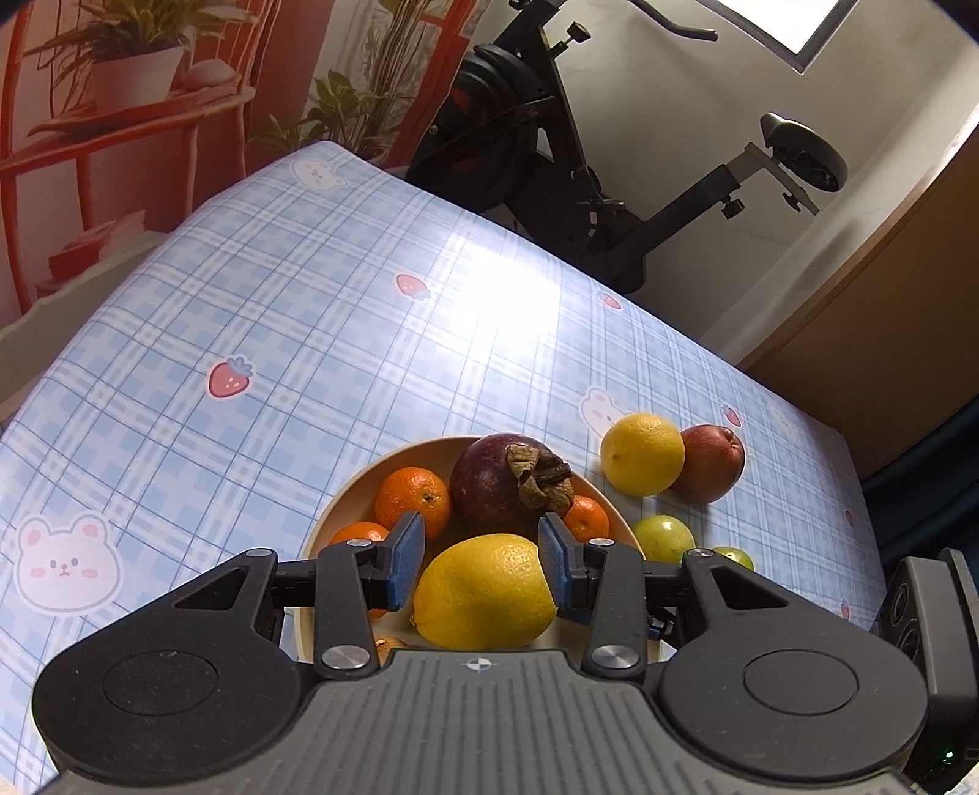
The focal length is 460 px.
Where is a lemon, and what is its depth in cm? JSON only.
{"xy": [643, 454], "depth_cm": 27.4}
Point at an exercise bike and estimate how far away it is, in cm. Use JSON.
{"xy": [477, 156], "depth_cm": 103.1}
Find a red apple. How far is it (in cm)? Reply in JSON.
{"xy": [715, 454], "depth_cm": 29.9}
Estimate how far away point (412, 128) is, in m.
0.921
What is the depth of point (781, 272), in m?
0.894
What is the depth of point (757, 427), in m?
0.452
